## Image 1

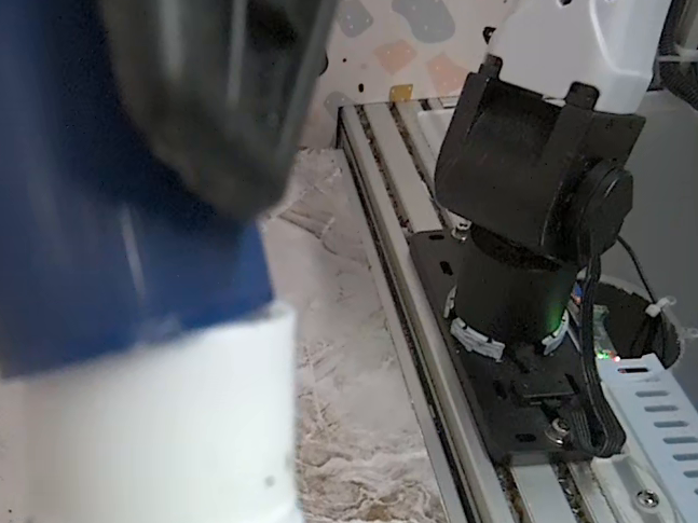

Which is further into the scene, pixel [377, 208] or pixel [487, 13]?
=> pixel [487, 13]
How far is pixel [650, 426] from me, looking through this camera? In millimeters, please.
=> 437 millimeters
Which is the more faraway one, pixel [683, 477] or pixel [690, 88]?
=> pixel [690, 88]
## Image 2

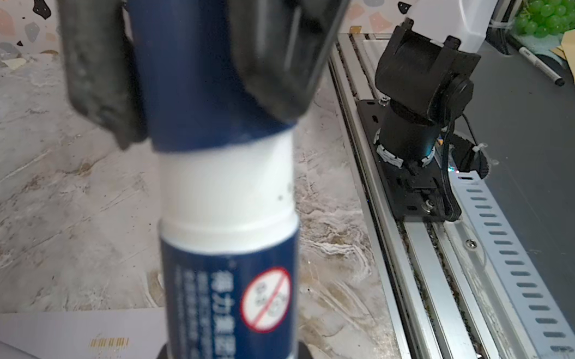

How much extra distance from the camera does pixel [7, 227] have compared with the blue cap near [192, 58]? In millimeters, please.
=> 310 millimeters
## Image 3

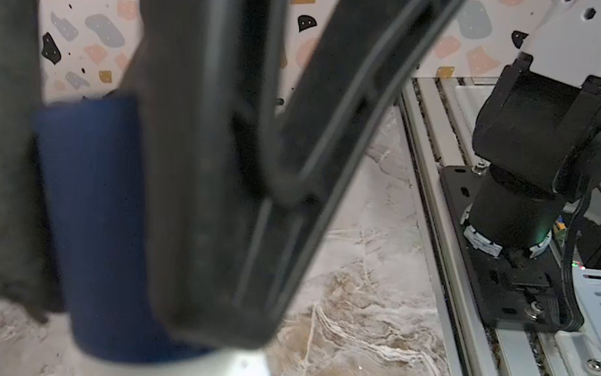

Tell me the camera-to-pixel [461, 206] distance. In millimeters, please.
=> 494 millimeters
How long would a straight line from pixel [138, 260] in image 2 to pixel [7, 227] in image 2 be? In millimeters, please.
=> 153 millimeters
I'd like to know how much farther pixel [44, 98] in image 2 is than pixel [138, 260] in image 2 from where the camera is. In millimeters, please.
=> 154 millimeters
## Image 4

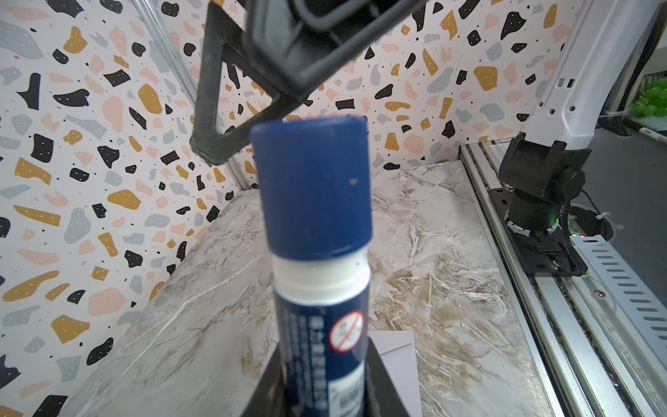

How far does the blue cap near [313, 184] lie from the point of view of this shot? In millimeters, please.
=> 42 millimeters
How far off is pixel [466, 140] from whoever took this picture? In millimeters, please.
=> 638 millimeters
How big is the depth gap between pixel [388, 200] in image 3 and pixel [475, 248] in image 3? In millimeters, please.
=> 70 millimeters
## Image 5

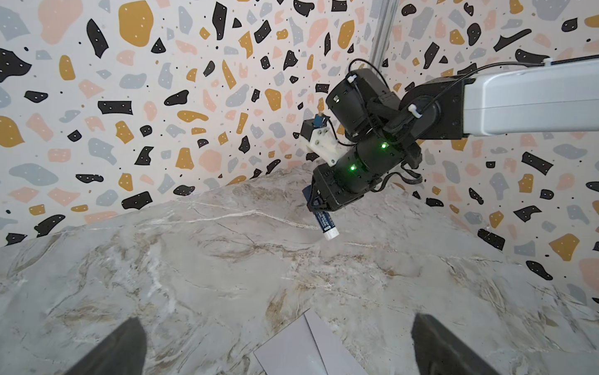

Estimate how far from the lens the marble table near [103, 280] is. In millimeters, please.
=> 423 millimeters
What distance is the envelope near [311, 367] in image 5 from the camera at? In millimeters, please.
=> 381 millimeters
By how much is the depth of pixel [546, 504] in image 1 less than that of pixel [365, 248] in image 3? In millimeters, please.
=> 65 millimeters
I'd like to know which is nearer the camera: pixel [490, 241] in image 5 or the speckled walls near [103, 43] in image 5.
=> the speckled walls near [103, 43] in image 5
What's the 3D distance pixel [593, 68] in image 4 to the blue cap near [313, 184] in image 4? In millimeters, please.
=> 395 millimeters
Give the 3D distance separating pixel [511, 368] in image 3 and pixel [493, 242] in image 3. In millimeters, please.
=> 109 millimeters
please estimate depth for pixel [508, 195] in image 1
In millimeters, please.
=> 391 millimeters
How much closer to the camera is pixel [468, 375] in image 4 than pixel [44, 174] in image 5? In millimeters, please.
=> 166 millimeters
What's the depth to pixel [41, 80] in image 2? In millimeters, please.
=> 532 millimeters
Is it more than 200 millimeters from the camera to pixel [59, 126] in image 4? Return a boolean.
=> true
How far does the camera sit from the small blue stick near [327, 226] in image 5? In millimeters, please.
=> 501 millimeters
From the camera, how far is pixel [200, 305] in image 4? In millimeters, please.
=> 482 millimeters
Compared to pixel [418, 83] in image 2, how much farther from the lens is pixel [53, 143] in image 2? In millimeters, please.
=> 73 millimeters
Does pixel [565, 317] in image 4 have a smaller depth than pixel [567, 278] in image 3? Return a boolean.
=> true
